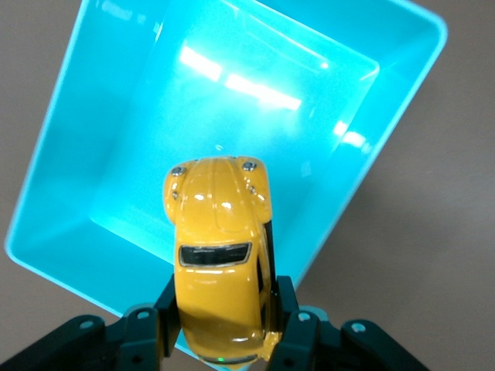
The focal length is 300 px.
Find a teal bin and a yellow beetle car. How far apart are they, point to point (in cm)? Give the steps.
Teal bin: pixel (299, 85), depth ≈ 30.5 cm
Yellow beetle car: pixel (217, 202), depth ≈ 12.8 cm
Difference in the image plane ≈ 12.9 cm
Depth difference = 30.5 − 12.8 = 17.7 cm
Distance = √(difference in the image plane² + depth difference²) = √(12.9² + 17.7²) = 21.9 cm
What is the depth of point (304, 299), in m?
0.35
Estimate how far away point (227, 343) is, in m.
0.13
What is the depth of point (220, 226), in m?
0.13
